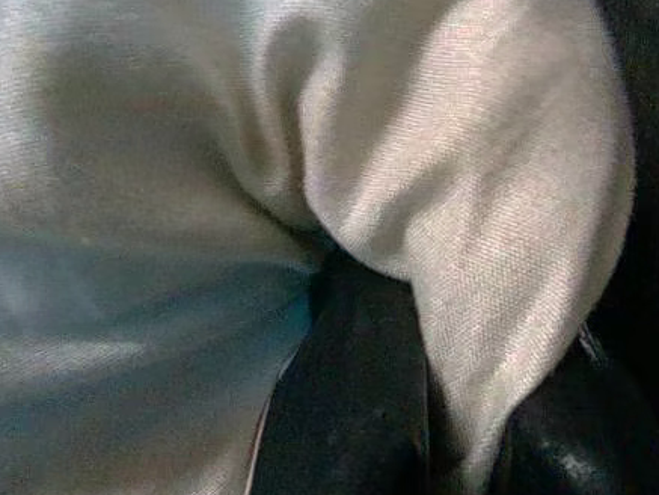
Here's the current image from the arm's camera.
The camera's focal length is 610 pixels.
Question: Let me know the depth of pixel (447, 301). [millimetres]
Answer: 64

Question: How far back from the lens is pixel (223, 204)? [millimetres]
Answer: 71

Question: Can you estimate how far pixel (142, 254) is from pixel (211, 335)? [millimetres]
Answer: 17

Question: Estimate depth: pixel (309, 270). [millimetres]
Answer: 82

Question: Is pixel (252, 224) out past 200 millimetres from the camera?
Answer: Nope.

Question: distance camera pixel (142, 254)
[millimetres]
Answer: 69

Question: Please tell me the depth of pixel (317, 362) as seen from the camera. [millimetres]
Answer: 66

